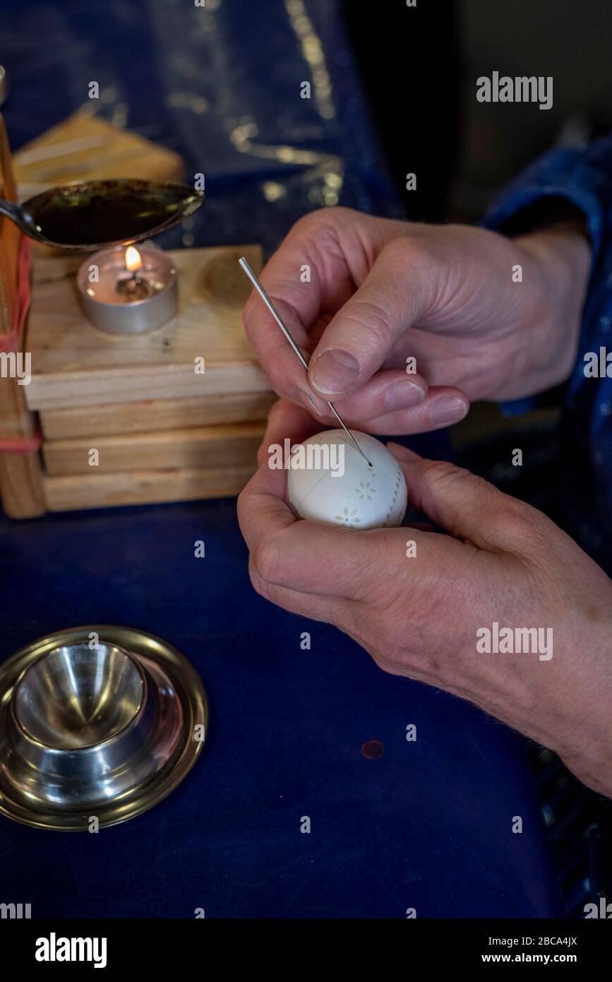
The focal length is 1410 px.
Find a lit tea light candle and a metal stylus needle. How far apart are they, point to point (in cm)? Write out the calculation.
Lit tea light candle: pixel (128, 289), depth: about 55.9 cm
Metal stylus needle: pixel (294, 345), depth: about 51.3 cm
Gap across the image: about 7.1 cm
Depth gap = 55.9 - 51.3 = 4.6 cm
Distance = sqrt(gap across the image^2 + depth gap^2) = sqrt(7.1^2 + 4.6^2) = 8.5 cm
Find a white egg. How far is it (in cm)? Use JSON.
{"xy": [347, 486], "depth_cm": 49.9}
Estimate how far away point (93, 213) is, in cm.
55.9
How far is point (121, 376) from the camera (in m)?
0.542
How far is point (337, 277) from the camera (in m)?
0.574
